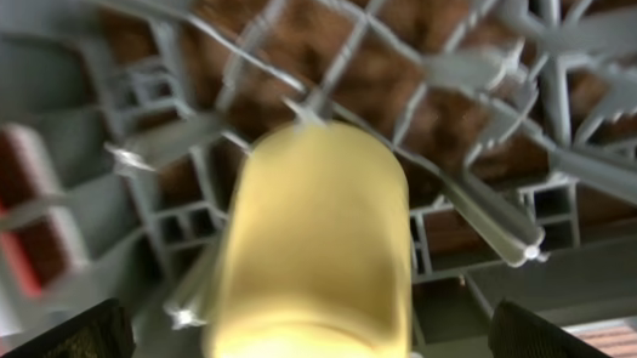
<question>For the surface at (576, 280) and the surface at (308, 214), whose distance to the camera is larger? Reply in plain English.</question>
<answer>Farther: the surface at (576, 280)</answer>
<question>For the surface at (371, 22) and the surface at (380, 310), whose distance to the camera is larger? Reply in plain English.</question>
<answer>Farther: the surface at (371, 22)</answer>
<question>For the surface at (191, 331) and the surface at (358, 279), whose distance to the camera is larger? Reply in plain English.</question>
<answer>Farther: the surface at (191, 331)</answer>
